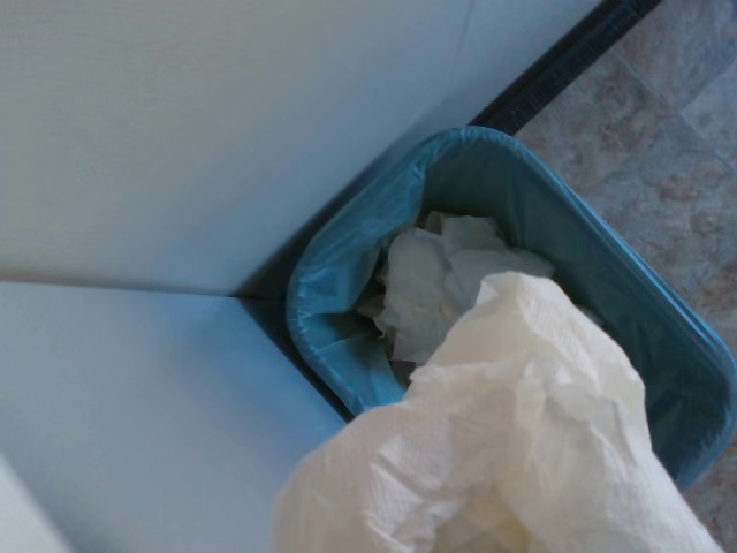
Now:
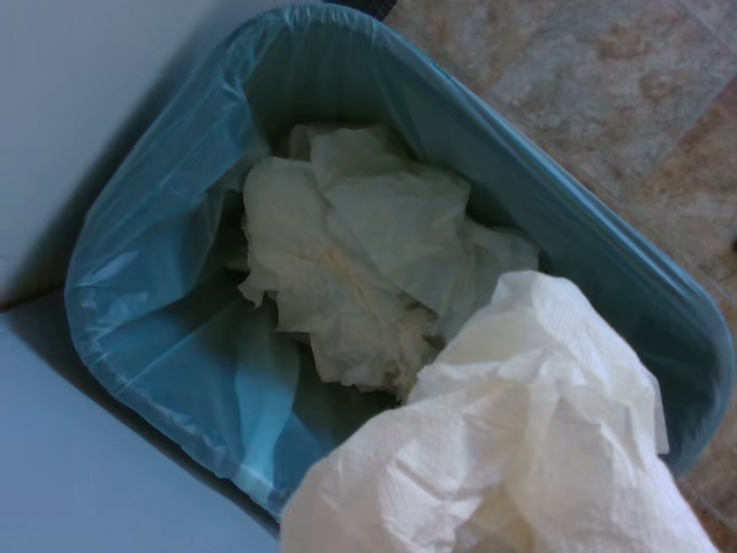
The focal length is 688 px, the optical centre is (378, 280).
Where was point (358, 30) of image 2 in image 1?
[505, 146]
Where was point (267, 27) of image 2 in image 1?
[449, 137]
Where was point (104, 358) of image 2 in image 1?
[303, 332]
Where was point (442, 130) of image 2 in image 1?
[545, 217]
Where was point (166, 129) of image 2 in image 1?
[374, 190]
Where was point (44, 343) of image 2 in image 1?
[262, 321]
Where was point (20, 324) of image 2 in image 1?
[249, 306]
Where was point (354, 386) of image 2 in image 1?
hidden
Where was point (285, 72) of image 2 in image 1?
[445, 167]
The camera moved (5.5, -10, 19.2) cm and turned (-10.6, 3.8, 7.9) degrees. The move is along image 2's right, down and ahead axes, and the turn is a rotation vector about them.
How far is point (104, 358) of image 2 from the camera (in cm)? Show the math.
Same point in image 1: (303, 332)
Lens distortion: small
Corrected for the turn = (303, 332) rotated by (10.6, -3.8, -7.9) degrees = (255, 218)
Parallax in x = 255 − 104 = 151 px
Pixels from centre = 255 − 378 = -123 px
Depth = (focal length × move right − pixels from centre × move ahead) / parallax = (688 × 5.5 − (-123) × 19.2) / 151 = (3784 − (-2361.6)) / 151 = 6145.6 / 151 = 40.7 cm
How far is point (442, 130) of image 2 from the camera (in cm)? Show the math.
Same point in image 1: (545, 217)
Lens distortion: small
Corrected for the turn = (545, 217) rotated by (10.6, -3.8, -7.9) degrees = (483, 67)
Parallax in y = 67 − 130 = -63 px
Pixels from centre = 67 − 280 = -213 px
Depth = (focal length × move down − pixels from centre × move ahead) / parallax = (688 × (-10) − (-213) × 19.2) / (-63) = (-6880 − (-4089.6)) / (-63) = -2790.4 / (-63) = 44.3 cm
